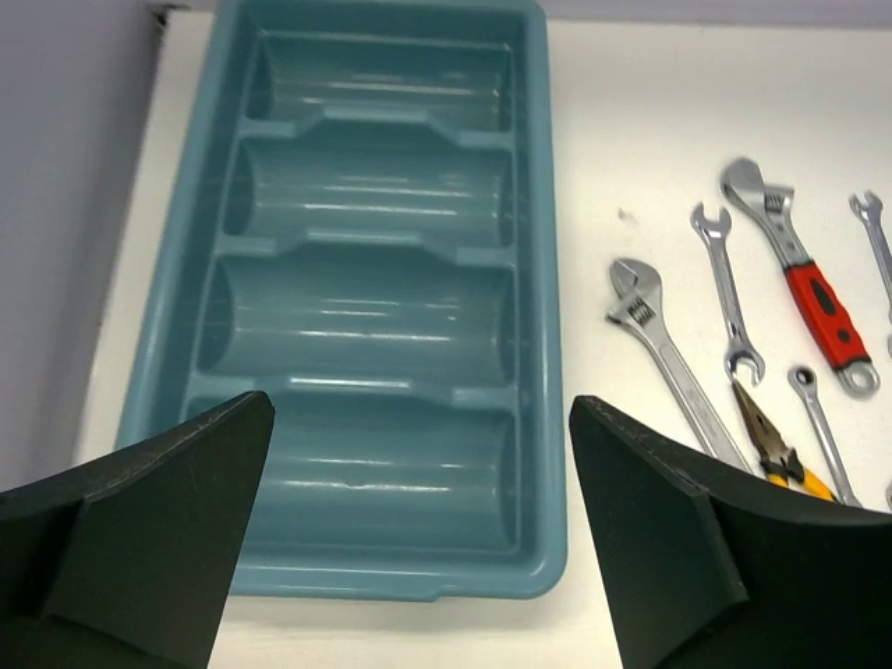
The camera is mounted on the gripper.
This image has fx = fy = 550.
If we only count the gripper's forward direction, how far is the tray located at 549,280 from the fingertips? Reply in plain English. Counting only the direction the gripper points, the tray located at 549,280 is ahead of the jaw tips by 209 mm.
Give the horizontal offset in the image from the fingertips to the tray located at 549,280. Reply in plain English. Relative to the jaws, the side-to-side position of the tray located at 549,280 is 85 mm to the right.
